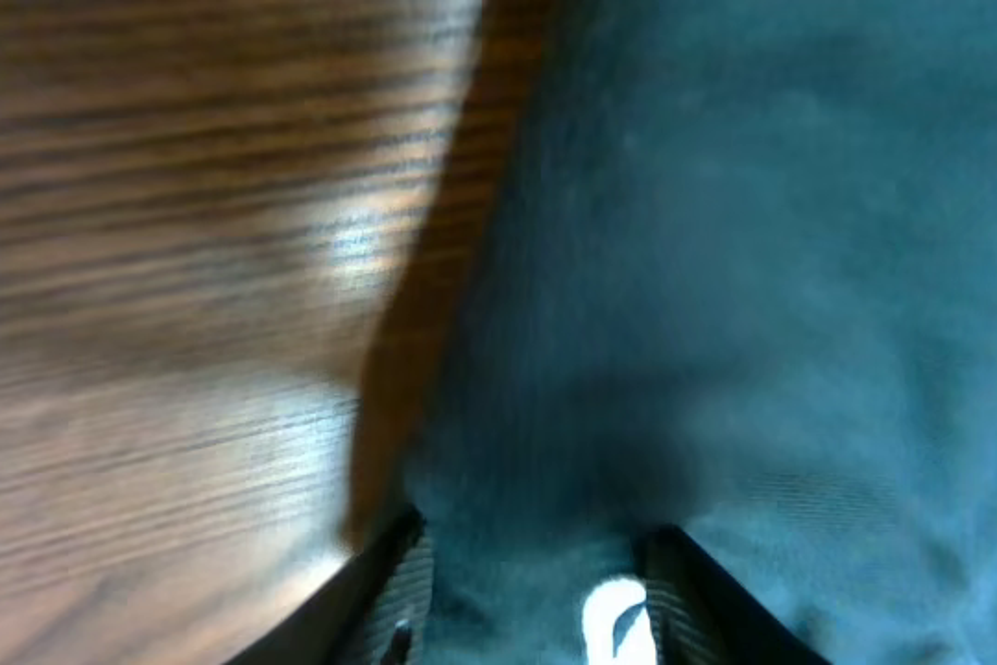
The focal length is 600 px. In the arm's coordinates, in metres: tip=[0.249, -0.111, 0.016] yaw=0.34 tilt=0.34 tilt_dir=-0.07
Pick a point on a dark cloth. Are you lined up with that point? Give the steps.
Dark cloth: pixel (789, 357)
Where the gripper would land: (497, 440)
Error right in the image ≈ 0.060 m
Error up in the image ≈ 0.010 m
Image right, in the arm's axes = (cos(yaw), sin(yaw)) = (cos(0.34), sin(0.34)) = (0.943, 0.333)
Image up, in the arm's axes = (-sin(yaw), cos(yaw)) = (-0.333, 0.943)
Move = error right * image right + error up * image up = 0.060 * (0.943, 0.333) + 0.010 * (-0.333, 0.943) = (0.053, 0.029) m
Target = tip + move = (0.249, -0.111) + (0.053, 0.029) = (0.302, -0.082) m
Distance to move = sqrt(0.053^2 + 0.029^2) = 0.060 m
Lined up (within 0.02 m)? 0.060 >= 0.02, so no
